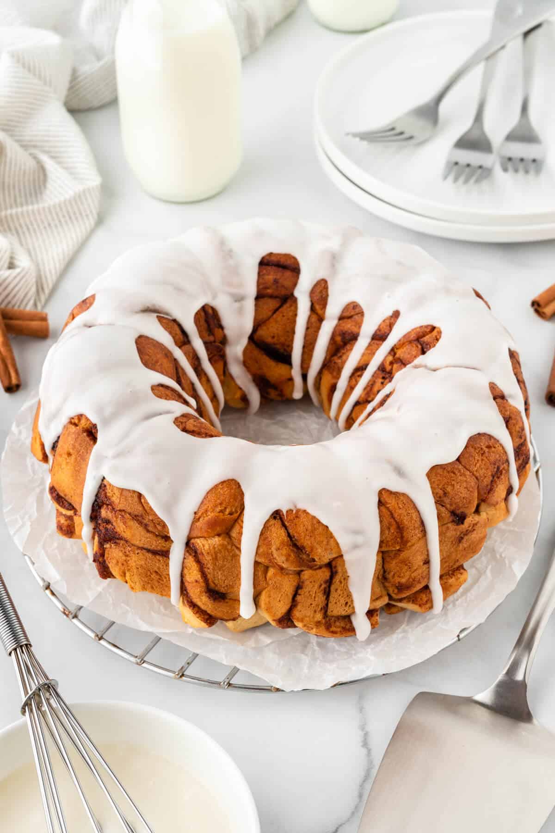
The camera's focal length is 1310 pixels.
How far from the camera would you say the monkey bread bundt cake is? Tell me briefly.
596 mm.
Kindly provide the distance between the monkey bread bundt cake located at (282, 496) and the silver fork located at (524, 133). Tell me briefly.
Close to 385 mm.
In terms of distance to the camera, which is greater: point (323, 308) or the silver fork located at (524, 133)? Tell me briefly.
The silver fork located at (524, 133), it's more distant.
